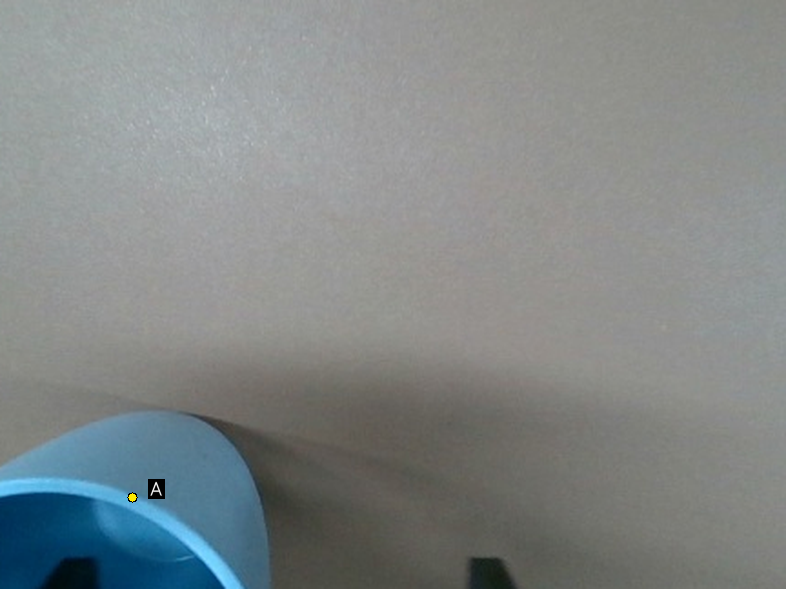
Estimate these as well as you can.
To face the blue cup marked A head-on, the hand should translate 0.026 m left and 0.031 m up.
